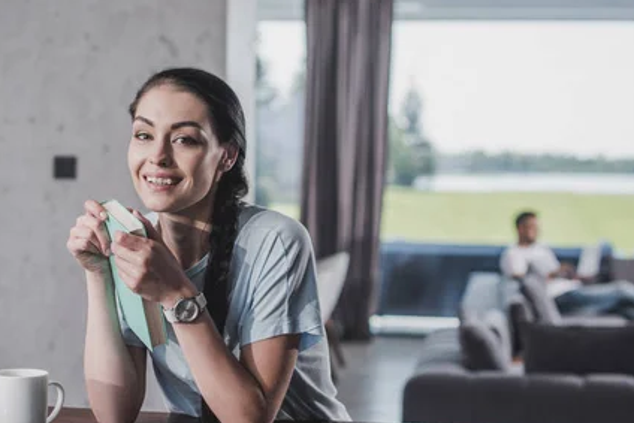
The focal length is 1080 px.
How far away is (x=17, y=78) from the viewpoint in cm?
428

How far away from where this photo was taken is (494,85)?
29.9 ft

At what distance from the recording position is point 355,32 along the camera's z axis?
27.6ft

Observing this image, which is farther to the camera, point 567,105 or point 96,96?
point 567,105

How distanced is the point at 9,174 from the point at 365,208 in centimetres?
450

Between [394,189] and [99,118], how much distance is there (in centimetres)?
527

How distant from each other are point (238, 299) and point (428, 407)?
2.37m

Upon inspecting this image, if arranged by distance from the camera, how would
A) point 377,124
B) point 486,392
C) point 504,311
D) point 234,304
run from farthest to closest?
point 377,124
point 504,311
point 486,392
point 234,304

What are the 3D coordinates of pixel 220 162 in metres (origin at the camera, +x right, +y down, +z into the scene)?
(-0.17, -0.09, 1.93)

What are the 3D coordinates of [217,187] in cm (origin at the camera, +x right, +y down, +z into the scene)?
(-18, -4, 197)

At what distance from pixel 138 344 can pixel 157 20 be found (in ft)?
8.07

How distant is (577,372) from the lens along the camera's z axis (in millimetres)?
4178

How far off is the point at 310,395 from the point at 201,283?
0.96ft

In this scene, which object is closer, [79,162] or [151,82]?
[151,82]

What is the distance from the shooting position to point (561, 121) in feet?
29.9

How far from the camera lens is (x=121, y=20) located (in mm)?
4203

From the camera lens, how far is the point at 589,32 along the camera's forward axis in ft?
29.3

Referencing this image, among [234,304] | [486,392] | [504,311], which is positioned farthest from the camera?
[504,311]

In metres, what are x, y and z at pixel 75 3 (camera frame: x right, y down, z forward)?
(-0.94, -0.81, 4.23)

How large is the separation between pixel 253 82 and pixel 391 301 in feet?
15.7

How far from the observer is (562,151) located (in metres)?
9.20

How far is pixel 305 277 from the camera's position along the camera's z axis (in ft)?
6.16

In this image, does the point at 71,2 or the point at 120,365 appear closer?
the point at 120,365
